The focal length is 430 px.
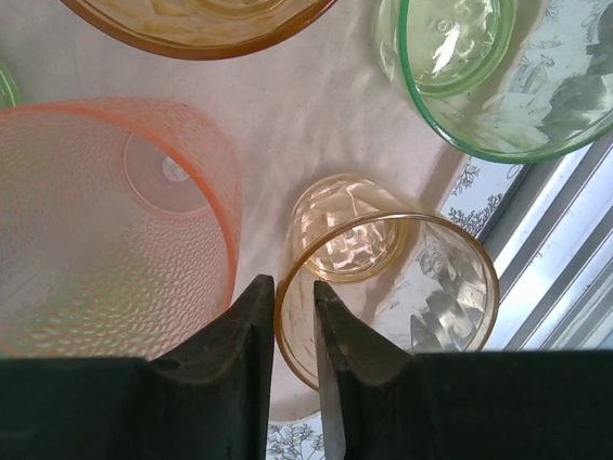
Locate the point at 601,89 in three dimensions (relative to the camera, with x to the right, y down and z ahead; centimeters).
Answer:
(8.3, -4.0, 12.3)

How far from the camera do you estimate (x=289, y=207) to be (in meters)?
0.205

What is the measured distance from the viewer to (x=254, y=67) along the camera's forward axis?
0.584 ft

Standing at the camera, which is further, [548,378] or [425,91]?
[425,91]

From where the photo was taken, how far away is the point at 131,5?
3.59 inches

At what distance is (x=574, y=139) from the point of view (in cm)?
11.9

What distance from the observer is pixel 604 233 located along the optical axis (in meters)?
0.225

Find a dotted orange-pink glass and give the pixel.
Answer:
[76, 221]

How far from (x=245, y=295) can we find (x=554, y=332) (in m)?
0.211

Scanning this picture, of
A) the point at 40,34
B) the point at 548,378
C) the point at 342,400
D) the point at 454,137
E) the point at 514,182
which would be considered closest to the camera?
the point at 548,378

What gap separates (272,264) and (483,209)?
10.9 cm

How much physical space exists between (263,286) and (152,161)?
9.7 centimetres

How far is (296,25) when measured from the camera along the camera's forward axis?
0.297ft

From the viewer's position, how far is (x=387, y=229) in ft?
0.655

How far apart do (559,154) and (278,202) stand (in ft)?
0.388

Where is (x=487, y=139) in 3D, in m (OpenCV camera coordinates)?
(0.051, -0.026, 0.122)

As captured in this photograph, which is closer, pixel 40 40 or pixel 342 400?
pixel 342 400

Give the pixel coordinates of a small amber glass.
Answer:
(423, 297)

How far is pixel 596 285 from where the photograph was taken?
9.37 inches
